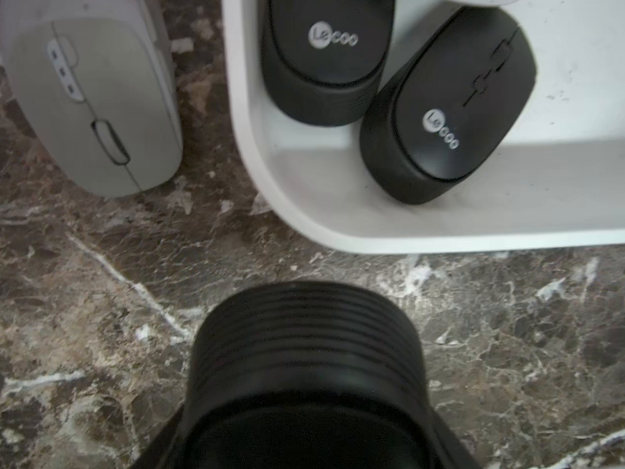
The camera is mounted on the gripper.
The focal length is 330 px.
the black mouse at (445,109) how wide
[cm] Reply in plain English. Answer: The black mouse at (445,109) is roughly 5.6 cm across.
